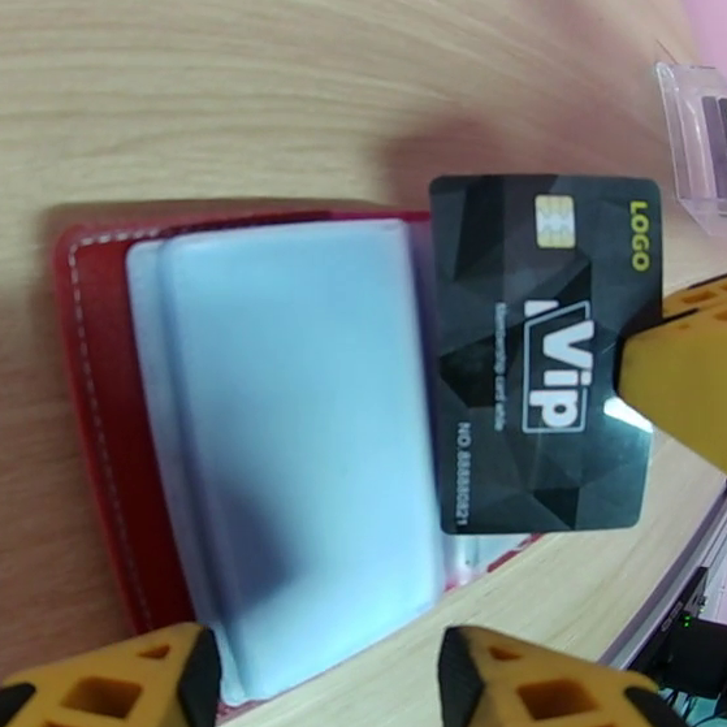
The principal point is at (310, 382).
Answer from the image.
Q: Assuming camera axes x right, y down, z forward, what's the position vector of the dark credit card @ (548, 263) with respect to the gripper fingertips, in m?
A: [0.047, -0.073, 0.019]
